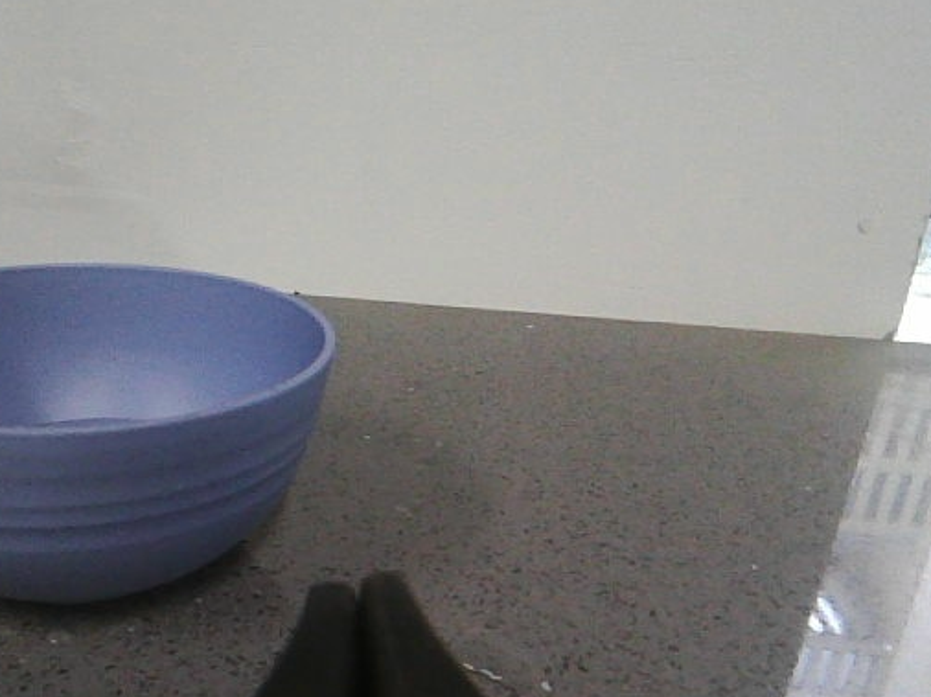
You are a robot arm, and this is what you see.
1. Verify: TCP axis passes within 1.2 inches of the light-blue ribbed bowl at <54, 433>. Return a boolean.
false
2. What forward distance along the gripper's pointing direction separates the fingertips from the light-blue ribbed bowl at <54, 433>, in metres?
0.084 metres
